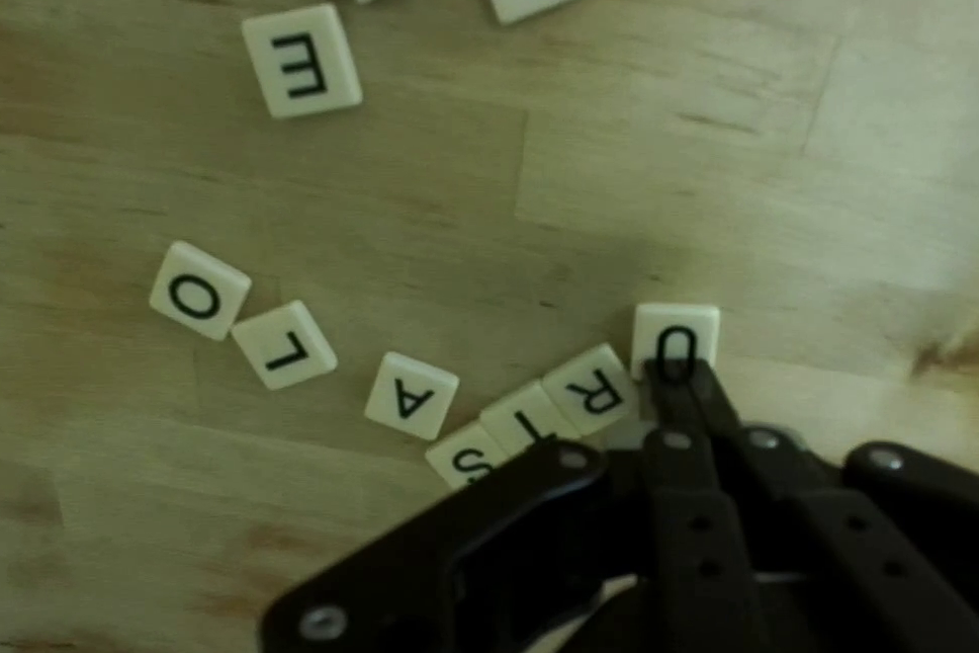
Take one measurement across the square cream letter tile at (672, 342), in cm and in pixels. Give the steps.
Actual size ≈ 1.9 cm
Edge pixels: (633, 341), (717, 344)
Apparent size = √((717 - 633)² + (344 - 341)²) = 84 px
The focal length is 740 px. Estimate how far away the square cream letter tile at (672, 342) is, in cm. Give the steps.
Distance from the camera = focal length × actual size / apparent size = 740 × 1.9 / 84 = 16.7 cm
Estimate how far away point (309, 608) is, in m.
0.09
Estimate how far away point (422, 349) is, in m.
0.18
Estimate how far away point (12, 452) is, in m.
0.20
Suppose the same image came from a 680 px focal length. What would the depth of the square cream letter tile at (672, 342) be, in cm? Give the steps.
Distance from the camera = focal length × actual size / apparent size = 680 × 1.9 / 84 = 15.4 cm
